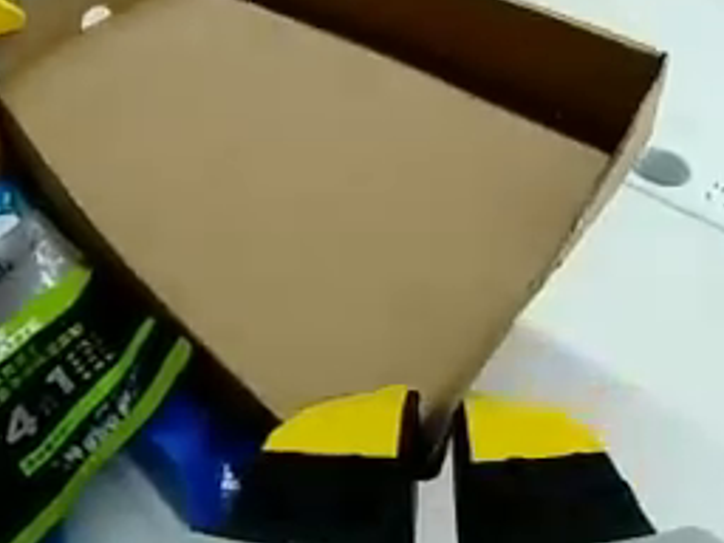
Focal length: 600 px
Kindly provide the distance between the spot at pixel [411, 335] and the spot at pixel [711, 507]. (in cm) roughly 15.1 centimetres
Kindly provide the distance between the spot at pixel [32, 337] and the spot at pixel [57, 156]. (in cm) roughly 8.1 centimetres
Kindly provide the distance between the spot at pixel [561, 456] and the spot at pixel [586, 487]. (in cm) roughly 1.0 centimetres
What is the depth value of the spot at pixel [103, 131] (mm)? roughly 240 millimetres
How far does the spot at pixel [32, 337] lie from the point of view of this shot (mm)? roughly 204 millimetres
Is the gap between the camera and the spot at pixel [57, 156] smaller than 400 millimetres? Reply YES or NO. YES
